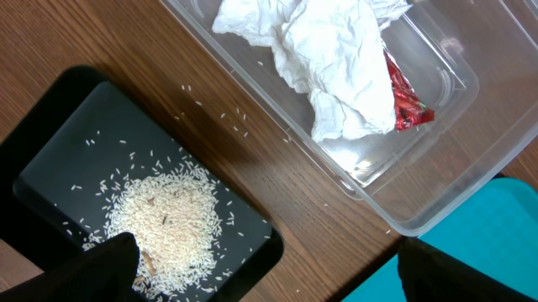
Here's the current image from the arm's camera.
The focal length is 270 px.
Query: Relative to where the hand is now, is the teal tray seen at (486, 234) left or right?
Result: right
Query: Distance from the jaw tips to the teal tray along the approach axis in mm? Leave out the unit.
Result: 178
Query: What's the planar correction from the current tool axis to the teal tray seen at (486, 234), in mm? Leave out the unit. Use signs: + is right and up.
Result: [261, -160]
